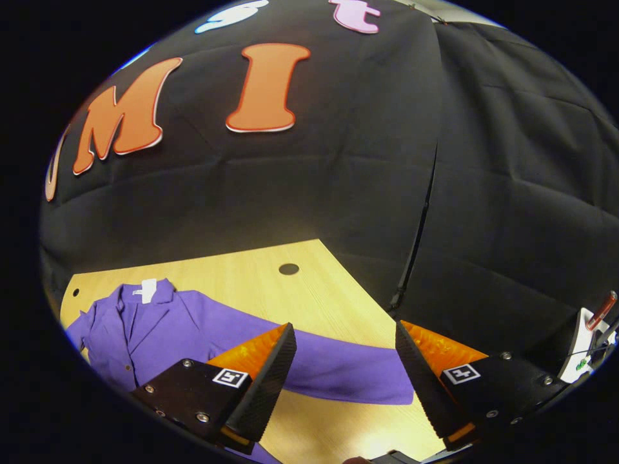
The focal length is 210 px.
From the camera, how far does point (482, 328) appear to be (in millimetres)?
480

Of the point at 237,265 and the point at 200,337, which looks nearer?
the point at 200,337

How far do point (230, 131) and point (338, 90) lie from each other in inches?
11.35

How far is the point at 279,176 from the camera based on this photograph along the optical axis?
51.8 centimetres

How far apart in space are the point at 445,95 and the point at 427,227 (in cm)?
56.4

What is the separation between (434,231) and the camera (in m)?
0.645

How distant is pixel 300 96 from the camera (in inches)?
15.62

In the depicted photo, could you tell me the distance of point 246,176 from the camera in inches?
19.30

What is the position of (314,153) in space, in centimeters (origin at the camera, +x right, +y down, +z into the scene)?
(0.9, -23.2, 50.5)

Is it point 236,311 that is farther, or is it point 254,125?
point 254,125

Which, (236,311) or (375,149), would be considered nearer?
(236,311)

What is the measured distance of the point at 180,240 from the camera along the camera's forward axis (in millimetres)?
527

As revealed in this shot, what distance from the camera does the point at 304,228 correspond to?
2.112 ft

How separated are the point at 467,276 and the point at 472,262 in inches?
2.52

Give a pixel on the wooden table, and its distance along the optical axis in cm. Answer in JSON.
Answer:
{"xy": [236, 274], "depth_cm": 49.8}

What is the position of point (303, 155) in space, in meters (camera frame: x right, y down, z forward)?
(-0.021, -0.222, 0.500)

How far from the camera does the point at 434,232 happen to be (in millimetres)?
645

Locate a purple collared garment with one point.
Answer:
[152, 331]

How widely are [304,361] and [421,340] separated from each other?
0.229 m
